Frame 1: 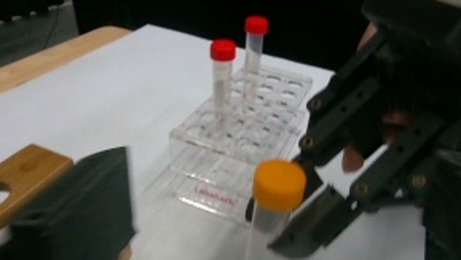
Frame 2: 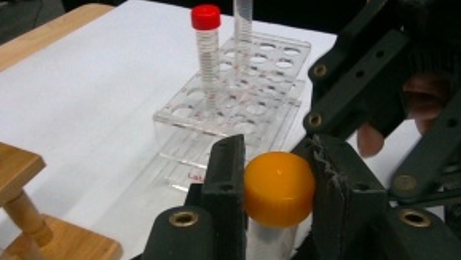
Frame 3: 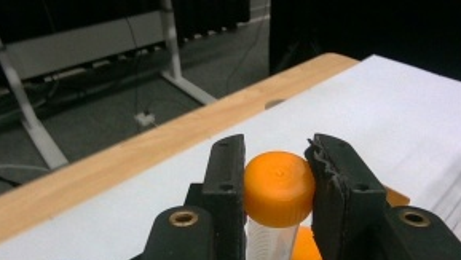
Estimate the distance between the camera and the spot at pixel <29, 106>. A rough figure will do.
About 152 cm
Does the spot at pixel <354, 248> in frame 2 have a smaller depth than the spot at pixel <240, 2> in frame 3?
Yep
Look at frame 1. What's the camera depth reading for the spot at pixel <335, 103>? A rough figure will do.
About 18 cm
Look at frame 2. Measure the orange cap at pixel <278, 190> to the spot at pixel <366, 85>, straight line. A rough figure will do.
About 7 cm
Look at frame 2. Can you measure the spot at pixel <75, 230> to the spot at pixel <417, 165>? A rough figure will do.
About 22 cm
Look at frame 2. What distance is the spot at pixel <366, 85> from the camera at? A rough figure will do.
About 13 cm
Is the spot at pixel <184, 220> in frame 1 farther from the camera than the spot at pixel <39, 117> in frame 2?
Nope
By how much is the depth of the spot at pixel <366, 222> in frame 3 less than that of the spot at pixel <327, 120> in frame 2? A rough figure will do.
6 cm
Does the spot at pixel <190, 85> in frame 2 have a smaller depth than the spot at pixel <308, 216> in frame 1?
Nope
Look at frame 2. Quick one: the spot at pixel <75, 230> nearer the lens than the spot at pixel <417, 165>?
Nope
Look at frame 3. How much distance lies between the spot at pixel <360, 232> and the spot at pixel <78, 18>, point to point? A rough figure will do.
About 206 cm
